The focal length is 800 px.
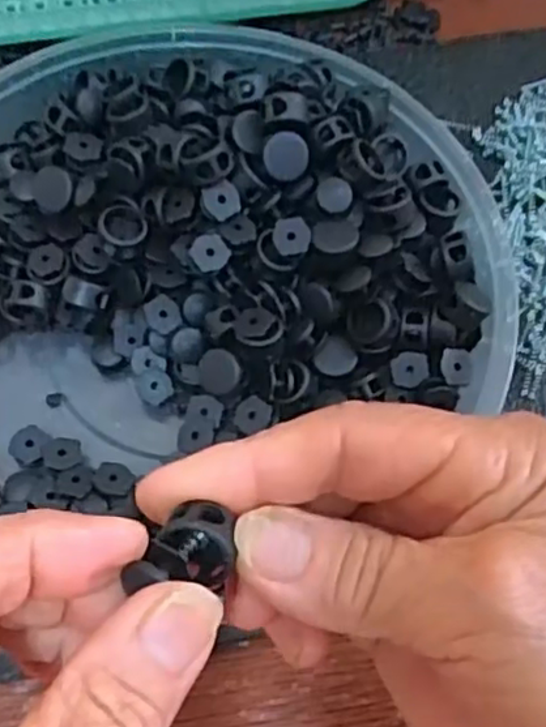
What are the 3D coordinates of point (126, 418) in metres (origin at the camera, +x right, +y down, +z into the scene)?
(-0.056, 0.021, 0.304)

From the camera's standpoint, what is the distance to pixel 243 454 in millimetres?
171

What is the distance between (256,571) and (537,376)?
7.07 inches

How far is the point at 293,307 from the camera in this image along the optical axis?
0.939 feet

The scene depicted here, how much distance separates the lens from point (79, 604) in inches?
6.35

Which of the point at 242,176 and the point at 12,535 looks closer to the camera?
the point at 12,535

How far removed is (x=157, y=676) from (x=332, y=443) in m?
0.060

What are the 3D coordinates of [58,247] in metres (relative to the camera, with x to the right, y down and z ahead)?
(-0.081, -0.043, 0.308)

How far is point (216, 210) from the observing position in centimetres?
28.7

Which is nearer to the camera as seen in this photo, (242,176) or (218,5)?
(242,176)

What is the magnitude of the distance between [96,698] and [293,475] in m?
0.060

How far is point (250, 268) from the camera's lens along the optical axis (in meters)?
0.294

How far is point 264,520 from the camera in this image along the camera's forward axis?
0.170 meters

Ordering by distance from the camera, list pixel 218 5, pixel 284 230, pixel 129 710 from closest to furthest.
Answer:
1. pixel 129 710
2. pixel 284 230
3. pixel 218 5

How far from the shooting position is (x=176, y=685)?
15.0 cm

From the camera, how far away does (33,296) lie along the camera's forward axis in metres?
0.297

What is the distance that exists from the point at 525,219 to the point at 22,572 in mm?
257

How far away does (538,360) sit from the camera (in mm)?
309

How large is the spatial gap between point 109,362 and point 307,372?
0.255 feet

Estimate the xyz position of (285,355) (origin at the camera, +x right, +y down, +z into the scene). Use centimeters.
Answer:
(0.4, -0.2, 28.5)

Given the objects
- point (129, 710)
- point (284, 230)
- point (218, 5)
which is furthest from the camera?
point (218, 5)

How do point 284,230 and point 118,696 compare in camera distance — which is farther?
point 284,230

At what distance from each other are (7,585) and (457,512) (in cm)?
9.3
